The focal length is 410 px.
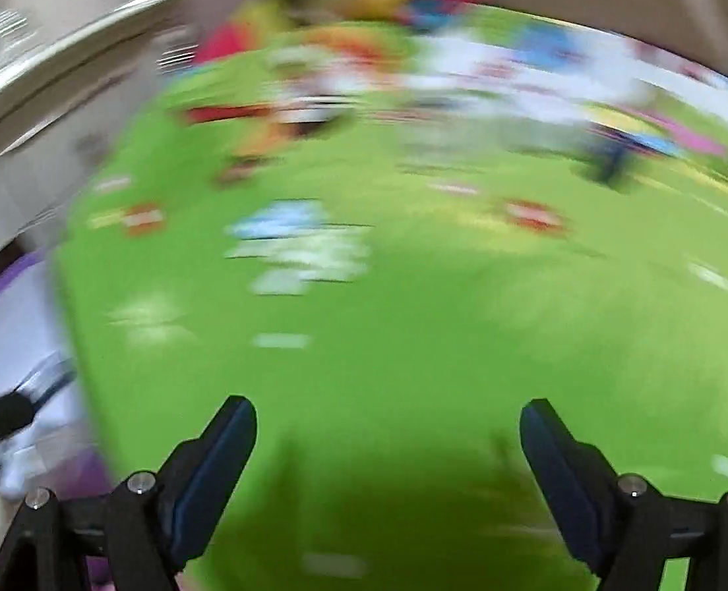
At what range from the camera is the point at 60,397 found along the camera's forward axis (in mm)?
190

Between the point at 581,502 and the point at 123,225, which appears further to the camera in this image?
the point at 123,225

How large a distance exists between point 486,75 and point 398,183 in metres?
0.275

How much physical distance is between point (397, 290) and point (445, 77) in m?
0.354

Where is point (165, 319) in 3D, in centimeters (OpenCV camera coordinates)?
(-11.9, 1.4, 22.2)

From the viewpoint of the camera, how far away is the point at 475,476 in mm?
137

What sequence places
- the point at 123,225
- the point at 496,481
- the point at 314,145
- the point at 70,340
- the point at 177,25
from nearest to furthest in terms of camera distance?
the point at 496,481 → the point at 70,340 → the point at 123,225 → the point at 314,145 → the point at 177,25

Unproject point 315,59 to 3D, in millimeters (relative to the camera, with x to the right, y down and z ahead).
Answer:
(-56, -254, 384)

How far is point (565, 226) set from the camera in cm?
22.2

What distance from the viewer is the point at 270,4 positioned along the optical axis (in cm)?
36.2

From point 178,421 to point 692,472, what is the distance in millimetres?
229

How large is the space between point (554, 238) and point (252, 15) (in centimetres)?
38.6

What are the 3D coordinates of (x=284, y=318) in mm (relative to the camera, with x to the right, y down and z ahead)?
(-41, 12, 207)

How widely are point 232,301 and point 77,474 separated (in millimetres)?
137

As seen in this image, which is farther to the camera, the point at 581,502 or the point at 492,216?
the point at 492,216

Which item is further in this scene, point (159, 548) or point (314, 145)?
point (314, 145)

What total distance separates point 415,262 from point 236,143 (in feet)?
0.733

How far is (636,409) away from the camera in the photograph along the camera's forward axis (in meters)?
0.139

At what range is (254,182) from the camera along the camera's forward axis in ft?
1.021

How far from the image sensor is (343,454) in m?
0.153

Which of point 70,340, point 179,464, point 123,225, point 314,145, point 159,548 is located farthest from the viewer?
point 314,145

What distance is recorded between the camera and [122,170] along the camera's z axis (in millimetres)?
291

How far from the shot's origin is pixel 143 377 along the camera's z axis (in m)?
0.194
